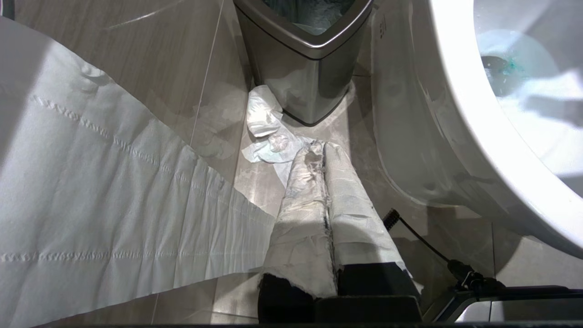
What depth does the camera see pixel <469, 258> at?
In camera coordinates, pixel <469, 258> has a depth of 26 inches.

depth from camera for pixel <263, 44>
Measured from the camera, pixel <263, 44> is 22 inches away.

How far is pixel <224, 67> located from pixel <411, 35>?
The vector from pixel <224, 67> to pixel <411, 35> has a length of 14 inches.

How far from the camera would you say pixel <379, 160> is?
Pixel <379, 160> lies at roughly 29 inches from the camera.

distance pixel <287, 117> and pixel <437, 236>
Measured point to point, pixel <287, 117> and pixel <437, 236> are 18 inches apart.

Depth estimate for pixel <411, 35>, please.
Relative to the camera, pixel <411, 35> sits at a depth of 16 inches.

